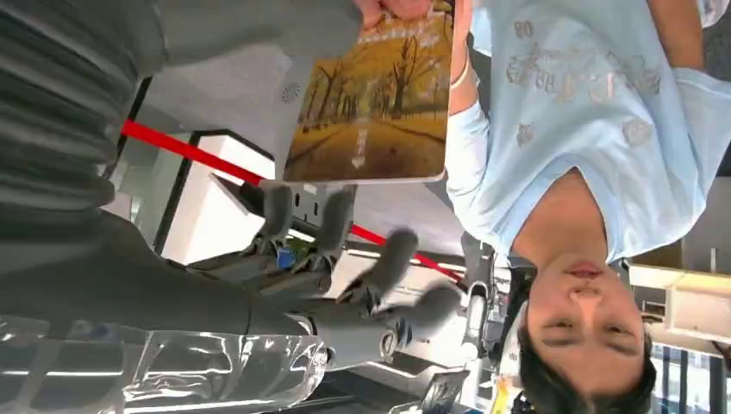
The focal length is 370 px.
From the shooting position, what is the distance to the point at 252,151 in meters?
3.123

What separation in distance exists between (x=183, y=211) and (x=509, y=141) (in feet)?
9.989

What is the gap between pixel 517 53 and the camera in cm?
63.2

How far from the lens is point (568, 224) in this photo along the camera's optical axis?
1.955 feet

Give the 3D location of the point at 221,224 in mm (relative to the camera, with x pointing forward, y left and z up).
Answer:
(3174, 1233, -128)

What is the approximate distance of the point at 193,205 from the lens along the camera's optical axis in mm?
3088

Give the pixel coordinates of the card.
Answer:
(380, 103)

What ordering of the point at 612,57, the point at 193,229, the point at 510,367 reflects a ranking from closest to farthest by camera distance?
1. the point at 612,57
2. the point at 510,367
3. the point at 193,229

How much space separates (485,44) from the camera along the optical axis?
676 mm

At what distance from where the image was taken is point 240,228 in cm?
332.5

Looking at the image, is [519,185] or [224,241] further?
[224,241]

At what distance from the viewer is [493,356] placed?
65.67 inches

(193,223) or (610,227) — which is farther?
(193,223)

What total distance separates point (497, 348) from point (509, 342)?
0.243ft

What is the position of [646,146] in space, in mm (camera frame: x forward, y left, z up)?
(572, -436, 99)

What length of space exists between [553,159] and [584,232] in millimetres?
125

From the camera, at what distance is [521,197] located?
0.638 meters

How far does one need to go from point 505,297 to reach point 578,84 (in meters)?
1.357
